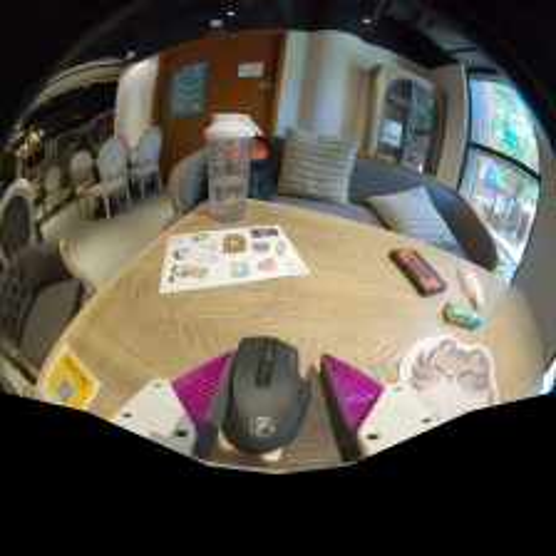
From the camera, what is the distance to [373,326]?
0.261 m

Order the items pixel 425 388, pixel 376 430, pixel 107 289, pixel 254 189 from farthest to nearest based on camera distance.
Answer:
pixel 254 189 → pixel 107 289 → pixel 425 388 → pixel 376 430

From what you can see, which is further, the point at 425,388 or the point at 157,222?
the point at 157,222

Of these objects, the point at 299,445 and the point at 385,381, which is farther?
the point at 385,381

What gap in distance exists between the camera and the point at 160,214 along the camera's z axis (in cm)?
213.9

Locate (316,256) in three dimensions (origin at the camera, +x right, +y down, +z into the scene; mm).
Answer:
(65, -35, 370)

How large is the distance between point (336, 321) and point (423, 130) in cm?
295.8

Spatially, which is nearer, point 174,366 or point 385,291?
point 174,366

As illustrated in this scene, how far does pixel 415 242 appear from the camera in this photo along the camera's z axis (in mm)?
477

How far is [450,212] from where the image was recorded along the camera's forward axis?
1091mm

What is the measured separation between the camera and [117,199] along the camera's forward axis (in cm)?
231.5

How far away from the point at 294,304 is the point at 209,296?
111 mm

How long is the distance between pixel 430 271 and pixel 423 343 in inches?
7.11

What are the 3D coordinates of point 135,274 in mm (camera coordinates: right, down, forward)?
(-227, -5, 291)

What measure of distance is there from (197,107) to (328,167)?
2.371 metres

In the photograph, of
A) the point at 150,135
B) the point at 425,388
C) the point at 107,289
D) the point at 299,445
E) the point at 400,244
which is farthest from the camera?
the point at 150,135

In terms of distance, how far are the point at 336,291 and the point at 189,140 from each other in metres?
3.172

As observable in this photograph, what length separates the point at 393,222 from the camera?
1019mm

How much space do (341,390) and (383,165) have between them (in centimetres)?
139.6

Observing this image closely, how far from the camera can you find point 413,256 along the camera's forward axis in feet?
1.248

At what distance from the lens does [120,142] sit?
1.547 meters

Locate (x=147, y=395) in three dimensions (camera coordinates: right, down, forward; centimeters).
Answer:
(-6.5, 5.9, 8.0)

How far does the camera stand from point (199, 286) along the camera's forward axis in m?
0.288
